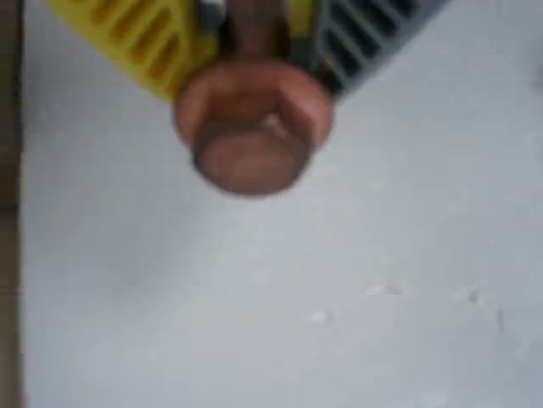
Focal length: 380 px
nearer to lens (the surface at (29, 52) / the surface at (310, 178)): the surface at (29, 52)
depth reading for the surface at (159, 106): 15.3 centimeters
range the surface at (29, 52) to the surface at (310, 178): 12.0 centimeters
